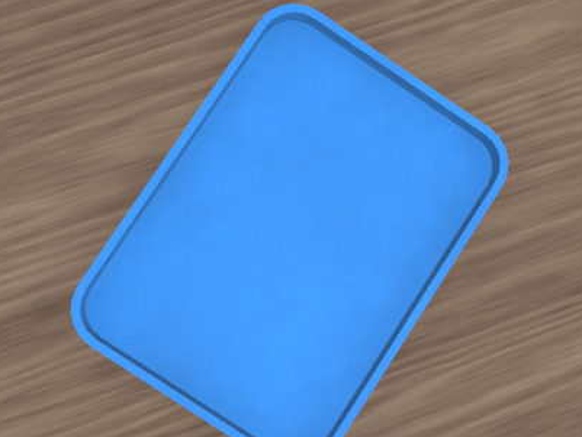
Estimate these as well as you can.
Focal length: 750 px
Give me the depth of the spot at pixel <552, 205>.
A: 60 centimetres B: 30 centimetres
B: 30 centimetres
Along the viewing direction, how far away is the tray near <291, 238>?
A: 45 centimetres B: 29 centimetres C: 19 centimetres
B: 29 centimetres
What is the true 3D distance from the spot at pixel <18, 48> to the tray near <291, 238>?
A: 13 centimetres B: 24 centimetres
A: 13 centimetres
